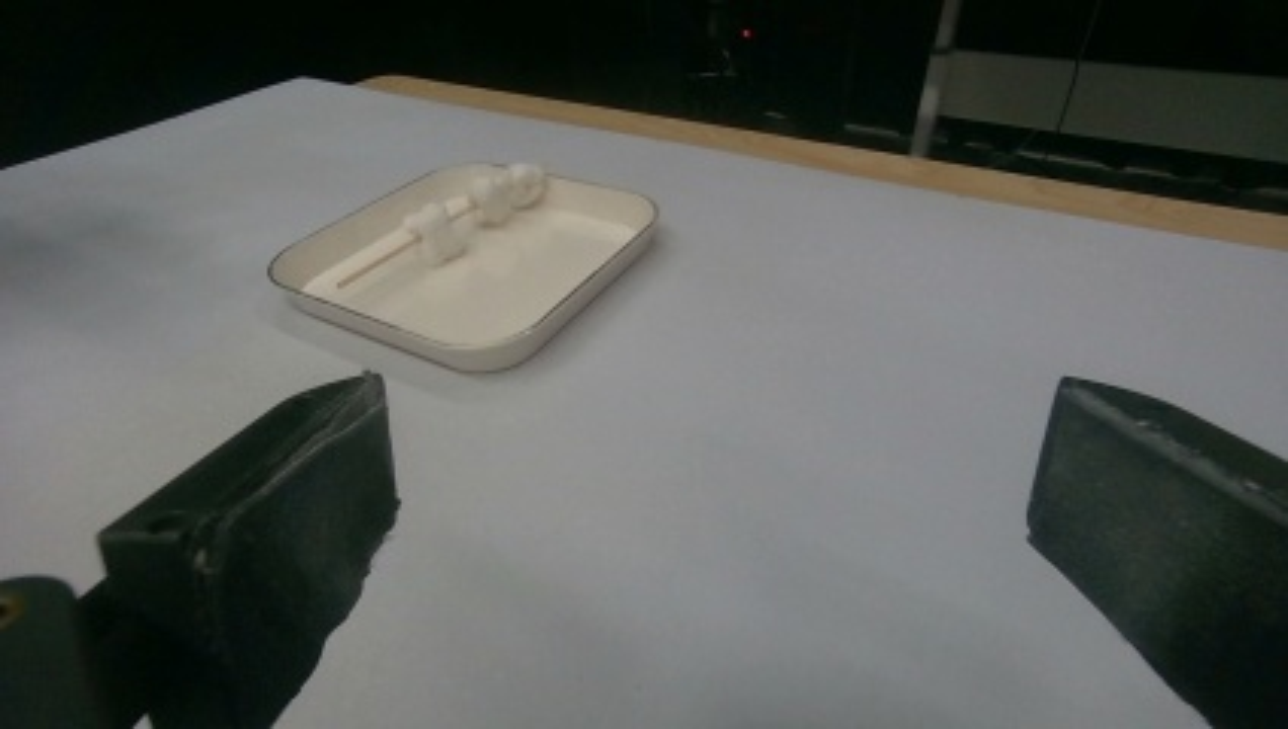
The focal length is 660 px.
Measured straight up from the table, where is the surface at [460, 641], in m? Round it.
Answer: 0.00
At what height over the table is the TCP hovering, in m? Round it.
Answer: 0.09
